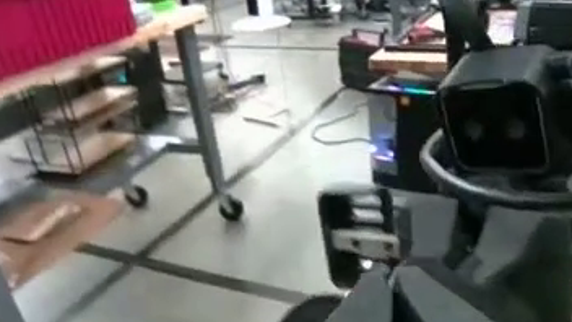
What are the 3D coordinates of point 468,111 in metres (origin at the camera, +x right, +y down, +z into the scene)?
(0.079, -0.022, 0.223)

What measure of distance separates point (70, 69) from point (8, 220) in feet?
2.03

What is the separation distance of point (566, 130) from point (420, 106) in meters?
2.27

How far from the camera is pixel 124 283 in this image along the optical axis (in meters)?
2.22

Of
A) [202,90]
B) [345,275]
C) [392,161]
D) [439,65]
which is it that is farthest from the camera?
[392,161]

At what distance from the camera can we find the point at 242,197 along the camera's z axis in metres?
2.80

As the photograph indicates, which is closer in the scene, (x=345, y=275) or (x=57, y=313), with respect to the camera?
(x=345, y=275)

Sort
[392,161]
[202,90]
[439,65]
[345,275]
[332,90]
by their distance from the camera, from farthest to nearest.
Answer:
[332,90] → [392,161] → [202,90] → [439,65] → [345,275]

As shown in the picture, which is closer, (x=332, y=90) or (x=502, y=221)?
(x=502, y=221)

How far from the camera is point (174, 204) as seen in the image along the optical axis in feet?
9.19

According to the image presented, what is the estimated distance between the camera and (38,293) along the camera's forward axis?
2224 millimetres

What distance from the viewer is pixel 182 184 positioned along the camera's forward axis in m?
3.00

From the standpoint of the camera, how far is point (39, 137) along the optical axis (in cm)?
230.8

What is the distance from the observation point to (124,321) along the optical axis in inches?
78.79

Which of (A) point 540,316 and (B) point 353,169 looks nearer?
(A) point 540,316

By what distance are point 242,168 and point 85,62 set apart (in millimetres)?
1569

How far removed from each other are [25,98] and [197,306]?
107.9 cm

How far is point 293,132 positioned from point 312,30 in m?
2.66

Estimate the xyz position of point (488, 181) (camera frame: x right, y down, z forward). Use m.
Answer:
(0.092, 0.009, 0.230)

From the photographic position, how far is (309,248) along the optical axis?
227.8 cm

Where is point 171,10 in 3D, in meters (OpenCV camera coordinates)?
(-0.435, -0.578, 2.142)

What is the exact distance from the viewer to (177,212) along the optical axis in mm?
2726

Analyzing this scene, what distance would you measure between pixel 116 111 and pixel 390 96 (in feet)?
4.14
